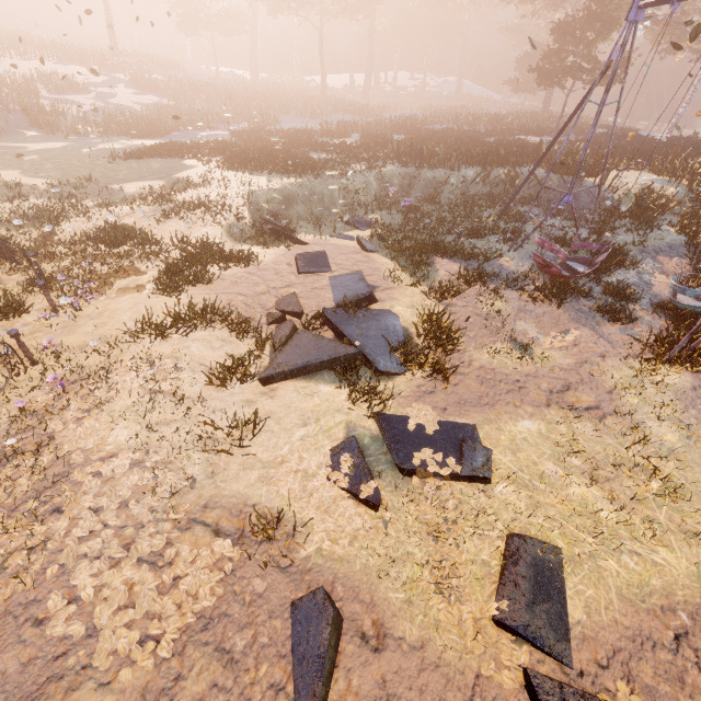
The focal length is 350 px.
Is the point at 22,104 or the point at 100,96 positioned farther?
the point at 100,96

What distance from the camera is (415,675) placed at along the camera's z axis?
3.38 metres

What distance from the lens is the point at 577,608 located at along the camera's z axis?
151 inches

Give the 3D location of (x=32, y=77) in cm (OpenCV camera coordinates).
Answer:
(-2765, -2374, 3045)

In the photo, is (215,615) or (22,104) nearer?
(215,615)

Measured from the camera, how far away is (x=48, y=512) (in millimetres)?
4230

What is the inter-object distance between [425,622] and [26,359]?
7875mm

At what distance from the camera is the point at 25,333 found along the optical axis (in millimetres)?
7180

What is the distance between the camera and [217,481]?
16.2 ft

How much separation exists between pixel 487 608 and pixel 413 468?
5.83ft

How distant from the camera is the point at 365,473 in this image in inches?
192

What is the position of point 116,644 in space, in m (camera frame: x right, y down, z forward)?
(-2.28, 2.87, 3.42)

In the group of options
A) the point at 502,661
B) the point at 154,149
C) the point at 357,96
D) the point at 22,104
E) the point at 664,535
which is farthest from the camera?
the point at 357,96

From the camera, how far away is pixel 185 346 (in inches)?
274

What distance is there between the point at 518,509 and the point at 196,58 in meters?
98.3

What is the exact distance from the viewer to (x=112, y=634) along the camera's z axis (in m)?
3.46

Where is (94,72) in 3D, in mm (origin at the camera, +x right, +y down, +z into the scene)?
(-11789, -12799, 16156)

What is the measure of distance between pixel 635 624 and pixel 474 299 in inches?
276

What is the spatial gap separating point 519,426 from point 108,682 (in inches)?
235

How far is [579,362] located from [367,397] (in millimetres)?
4563

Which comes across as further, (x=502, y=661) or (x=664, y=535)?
(x=664, y=535)

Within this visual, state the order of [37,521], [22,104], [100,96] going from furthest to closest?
[100,96]
[22,104]
[37,521]

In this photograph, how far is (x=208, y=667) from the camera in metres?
3.40
